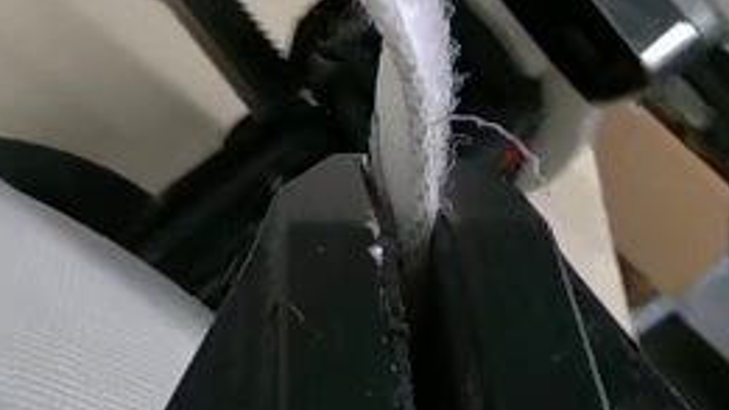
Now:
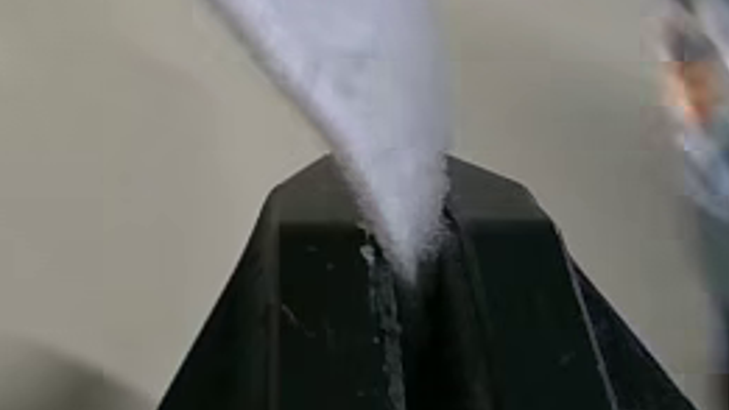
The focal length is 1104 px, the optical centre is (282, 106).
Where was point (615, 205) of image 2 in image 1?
out of view
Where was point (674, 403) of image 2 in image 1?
on the gripper
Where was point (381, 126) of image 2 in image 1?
moved
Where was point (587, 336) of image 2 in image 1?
on the gripper
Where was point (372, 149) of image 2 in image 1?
moved
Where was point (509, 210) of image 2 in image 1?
on the gripper
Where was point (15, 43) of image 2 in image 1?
out of view
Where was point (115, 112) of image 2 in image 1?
out of view
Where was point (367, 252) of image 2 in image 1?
on the gripper
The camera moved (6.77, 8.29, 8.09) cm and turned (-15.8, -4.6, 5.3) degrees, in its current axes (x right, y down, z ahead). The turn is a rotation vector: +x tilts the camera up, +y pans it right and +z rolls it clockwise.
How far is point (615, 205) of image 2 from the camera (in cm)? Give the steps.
Same point in image 1: out of view, so can't triangulate
Depth ≈ 18.3 cm
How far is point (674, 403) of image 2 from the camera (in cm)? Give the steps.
Same point in image 1: it moves with the camera, so can't triangulate
Depth ≈ 6.8 cm
